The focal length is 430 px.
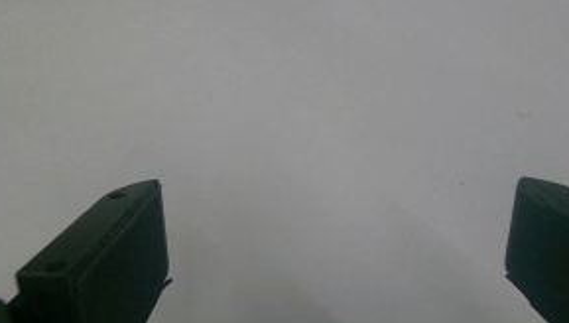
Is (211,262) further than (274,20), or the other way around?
(274,20)

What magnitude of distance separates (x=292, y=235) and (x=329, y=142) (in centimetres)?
4.6

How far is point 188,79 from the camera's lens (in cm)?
18.4

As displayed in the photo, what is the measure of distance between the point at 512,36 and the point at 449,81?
68 millimetres

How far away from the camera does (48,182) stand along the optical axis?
0.145 m

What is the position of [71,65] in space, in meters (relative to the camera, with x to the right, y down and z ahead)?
(-0.087, -0.039, 0.179)

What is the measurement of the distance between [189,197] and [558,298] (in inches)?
4.38

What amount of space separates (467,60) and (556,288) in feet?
0.560

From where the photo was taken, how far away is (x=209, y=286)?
13.2 centimetres

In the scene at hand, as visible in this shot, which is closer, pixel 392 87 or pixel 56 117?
pixel 56 117

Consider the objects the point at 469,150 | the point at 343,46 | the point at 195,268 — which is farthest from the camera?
the point at 343,46

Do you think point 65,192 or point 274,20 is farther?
point 274,20

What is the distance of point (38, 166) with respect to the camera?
148 mm

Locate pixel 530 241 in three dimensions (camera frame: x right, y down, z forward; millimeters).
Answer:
(50, 16, 84)

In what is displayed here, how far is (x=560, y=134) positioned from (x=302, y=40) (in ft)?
0.431

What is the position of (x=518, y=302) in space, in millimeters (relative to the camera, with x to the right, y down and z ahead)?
(80, 48, 143)

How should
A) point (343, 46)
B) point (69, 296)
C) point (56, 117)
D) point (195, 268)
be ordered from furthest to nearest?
point (343, 46) → point (56, 117) → point (195, 268) → point (69, 296)

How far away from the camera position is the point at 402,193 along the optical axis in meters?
0.164

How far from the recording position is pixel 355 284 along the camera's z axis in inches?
5.45

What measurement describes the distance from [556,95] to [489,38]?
0.049 meters

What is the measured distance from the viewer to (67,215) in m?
0.139

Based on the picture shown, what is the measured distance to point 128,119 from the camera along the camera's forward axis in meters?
0.166

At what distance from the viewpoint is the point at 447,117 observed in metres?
0.194
